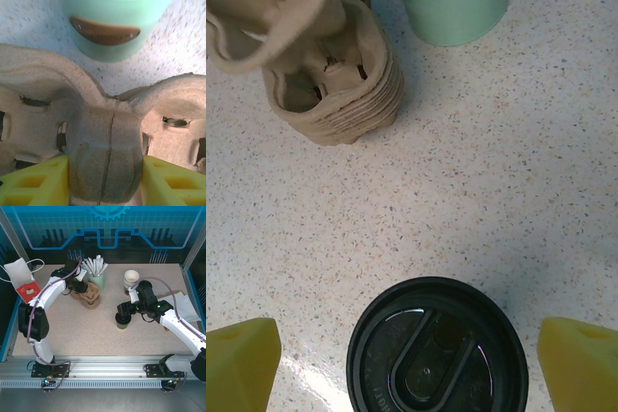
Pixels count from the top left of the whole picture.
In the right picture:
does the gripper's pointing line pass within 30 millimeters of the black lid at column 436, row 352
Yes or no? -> no
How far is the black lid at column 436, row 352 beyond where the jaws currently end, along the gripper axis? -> 4.1 centimeters
